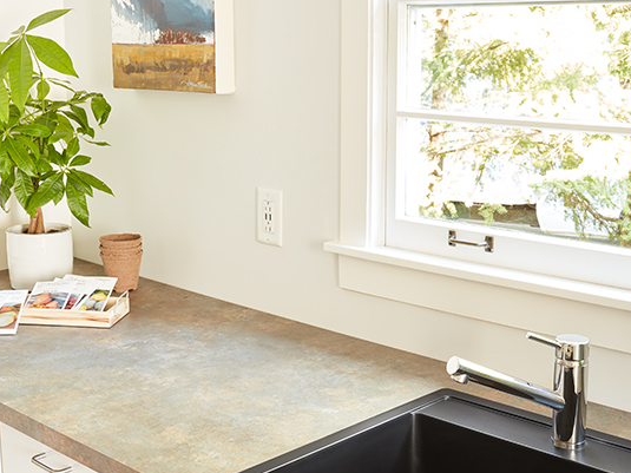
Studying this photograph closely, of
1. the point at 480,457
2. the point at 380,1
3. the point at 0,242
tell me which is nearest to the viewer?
the point at 480,457

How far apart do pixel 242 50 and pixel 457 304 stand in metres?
0.76

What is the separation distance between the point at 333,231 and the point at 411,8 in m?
0.48

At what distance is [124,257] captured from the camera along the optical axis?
2.15 metres

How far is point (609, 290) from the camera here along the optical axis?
1468mm

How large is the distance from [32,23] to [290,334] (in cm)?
99

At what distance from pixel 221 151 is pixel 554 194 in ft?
2.73

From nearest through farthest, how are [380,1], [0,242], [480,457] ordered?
[480,457] → [380,1] → [0,242]

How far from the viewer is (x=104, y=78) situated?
94.2 inches

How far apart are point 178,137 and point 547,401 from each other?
1196 millimetres

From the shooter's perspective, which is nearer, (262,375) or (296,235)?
(262,375)

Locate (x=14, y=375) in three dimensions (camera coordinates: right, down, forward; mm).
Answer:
(-550, 254, 1681)

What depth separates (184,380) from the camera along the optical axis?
1.64 m

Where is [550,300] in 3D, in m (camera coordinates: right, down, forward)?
(0.40, 0.11, 1.53)

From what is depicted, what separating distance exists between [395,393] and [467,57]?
24.6 inches

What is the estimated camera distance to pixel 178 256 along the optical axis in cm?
225

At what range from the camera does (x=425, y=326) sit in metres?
1.73

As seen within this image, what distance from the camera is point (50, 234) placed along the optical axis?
225 cm

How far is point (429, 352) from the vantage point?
68.2 inches

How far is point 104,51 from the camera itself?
2.37 m

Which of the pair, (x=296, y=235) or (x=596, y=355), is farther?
(x=296, y=235)

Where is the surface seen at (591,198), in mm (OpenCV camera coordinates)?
(471, -64, 1521)
